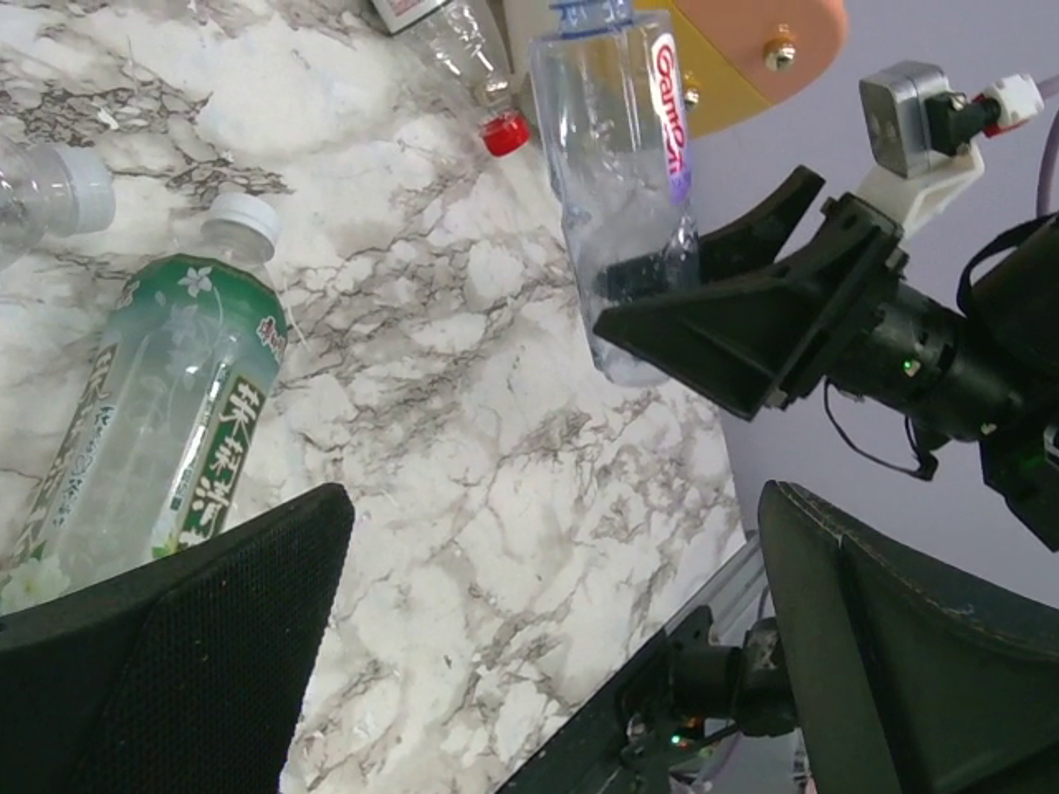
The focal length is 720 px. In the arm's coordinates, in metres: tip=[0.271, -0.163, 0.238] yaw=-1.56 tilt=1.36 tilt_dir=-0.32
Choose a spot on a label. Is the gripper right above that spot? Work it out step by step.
Label: pixel (666, 78)
Spot straight below the gripper: (51, 556)
Offset right in the image ≈ 0.079 m
Offset up in the image ≈ 0.170 m
Image right, in the arm's axes = (cos(yaw), sin(yaw)) = (cos(-1.56), sin(-1.56)) = (0.011, -1.000)
Image up, in the arm's axes = (-sin(yaw), cos(yaw)) = (1.000, 0.011)
Move = offset right × image right + offset up × image up = 0.079 × (0.011, -1.000) + 0.170 × (1.000, 0.011) = (0.171, -0.077) m
New position = tip + move = (0.271, -0.163) + (0.171, -0.077) = (0.442, -0.240) m
Distance to move = √(0.171² + (-0.077)²) = 0.188 m
Lined up (within 0.02 m)? 0.188 ≥ 0.02, so no
